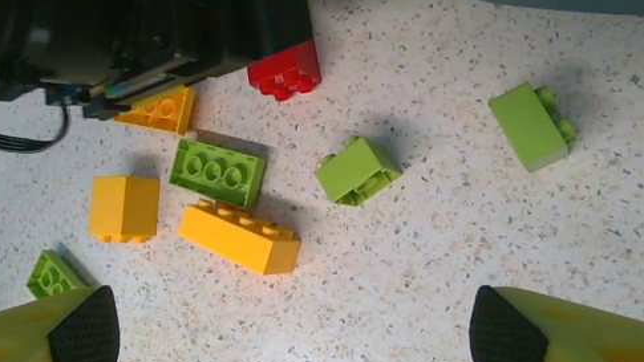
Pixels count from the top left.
Measured against the green brick located at x=218, y=174, the green lego located at x=539, y=134 falls to the right in the image.
If the yellow brick located at x=262, y=247 were picked up and set down at the green lego located at x=539, y=134, it would have traveled across the image to the right.
The vertical direction in the picture that takes the green lego located at x=539, y=134 to the yellow brick located at x=262, y=247 is down.
